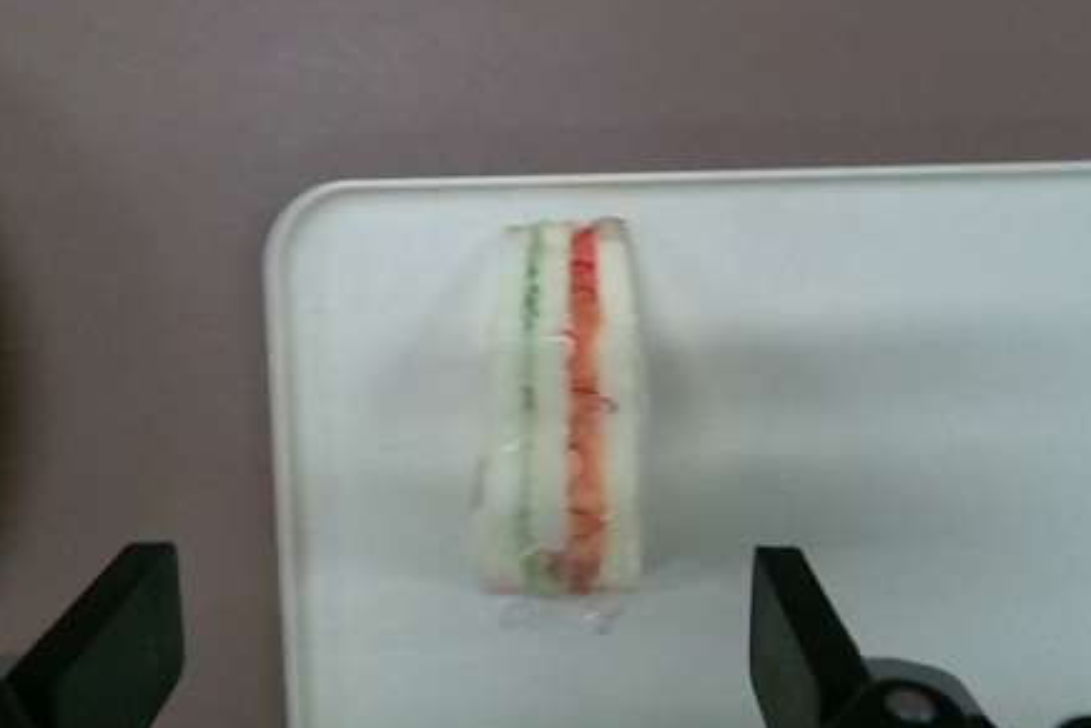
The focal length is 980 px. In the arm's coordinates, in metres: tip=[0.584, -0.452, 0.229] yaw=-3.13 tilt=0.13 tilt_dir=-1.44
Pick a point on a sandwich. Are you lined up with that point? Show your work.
Sandwich: pixel (563, 412)
Where the gripper would land: (515, 379)
Error right in the image: about 0.016 m
Error up in the image: about -0.009 m
Image right, in the arm's axes = (cos(yaw), sin(yaw)) = (cos(-3.13), sin(-3.13)) = (-1.000, -0.012)
Image up, in the arm's axes = (-sin(yaw), cos(yaw)) = (0.012, -1.000)
Move = error right * image right + error up * image up = 0.016 * (-1.000, -0.012) + (-0.009) * (0.012, -1.000) = (-0.016, 0.009) m
Target = tip + move = (0.584, -0.452) + (-0.016, 0.009) = (0.568, -0.443) m
Length of the move = sqrt((-0.016)^2 + 0.009^2) = 0.018 m
Lined up (within 0.02 m)? 0.018 < 0.02, so yes
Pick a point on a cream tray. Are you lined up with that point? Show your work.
Cream tray: pixel (941, 435)
Where the gripper would land: (515, 379)
Error right in the image: about 0.170 m
Error up in the image: about -0.036 m
Image right, in the arm's axes = (cos(yaw), sin(yaw)) = (cos(-3.13), sin(-3.13)) = (-1.000, -0.012)
Image up, in the arm's axes = (-sin(yaw), cos(yaw)) = (0.012, -1.000)
Move = error right * image right + error up * image up = 0.170 * (-1.000, -0.012) + (-0.036) * (0.012, -1.000) = (-0.170, 0.034) m
Target = tip + move = (0.584, -0.452) + (-0.170, 0.034) = (0.414, -0.418) m
Length of the move = sqrt((-0.170)^2 + 0.034^2) = 0.173 m
Lined up (within 0.02 m)? 0.173 >= 0.02, so no
